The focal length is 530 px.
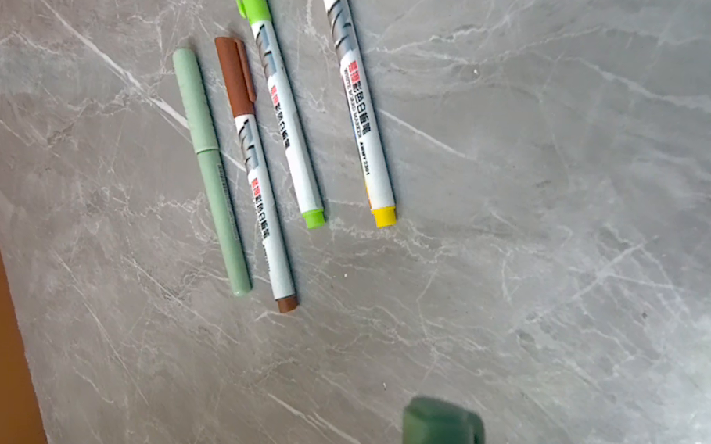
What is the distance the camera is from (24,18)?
1.709ft

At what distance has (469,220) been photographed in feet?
0.682

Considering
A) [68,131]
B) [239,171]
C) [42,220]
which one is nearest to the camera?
[239,171]

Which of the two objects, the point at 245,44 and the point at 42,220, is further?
the point at 42,220

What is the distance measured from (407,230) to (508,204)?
5.2 centimetres

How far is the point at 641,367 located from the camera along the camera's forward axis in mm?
166

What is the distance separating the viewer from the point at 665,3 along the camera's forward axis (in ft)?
0.473

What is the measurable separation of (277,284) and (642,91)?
0.661ft

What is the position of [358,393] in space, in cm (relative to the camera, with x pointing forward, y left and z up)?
(27.2, -0.4, -8.0)

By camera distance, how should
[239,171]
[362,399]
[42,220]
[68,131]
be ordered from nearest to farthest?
[362,399] < [239,171] < [68,131] < [42,220]

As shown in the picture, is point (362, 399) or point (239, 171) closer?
point (362, 399)

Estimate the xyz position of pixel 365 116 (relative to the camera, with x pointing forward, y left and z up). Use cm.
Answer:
(23.1, -0.6, 4.4)

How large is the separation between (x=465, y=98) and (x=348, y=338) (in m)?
0.130

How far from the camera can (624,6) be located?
0.153 metres

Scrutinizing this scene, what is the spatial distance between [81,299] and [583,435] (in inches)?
18.09

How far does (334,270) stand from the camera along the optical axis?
27.1 centimetres

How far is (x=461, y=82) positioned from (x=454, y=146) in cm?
2.4

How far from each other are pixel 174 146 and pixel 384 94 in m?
0.187

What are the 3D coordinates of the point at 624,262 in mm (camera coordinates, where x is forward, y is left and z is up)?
(165, -91, -13)

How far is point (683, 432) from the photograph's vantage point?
159 mm

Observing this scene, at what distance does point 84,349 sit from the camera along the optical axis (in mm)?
529

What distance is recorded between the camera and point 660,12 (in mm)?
146
